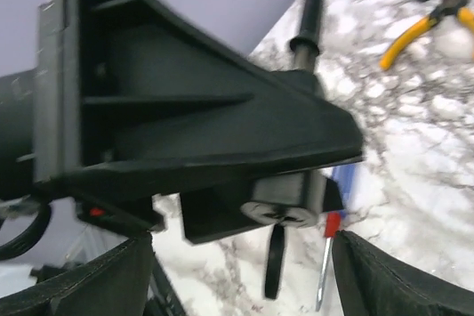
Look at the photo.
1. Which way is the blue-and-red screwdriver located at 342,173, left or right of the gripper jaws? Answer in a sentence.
Compared with the jaws, the blue-and-red screwdriver located at 342,173 is off to the right.
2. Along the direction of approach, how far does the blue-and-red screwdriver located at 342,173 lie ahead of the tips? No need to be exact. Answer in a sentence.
Projected onto the approach axis, the distance from the fingertips to the blue-and-red screwdriver located at 342,173 comes to 7 inches.
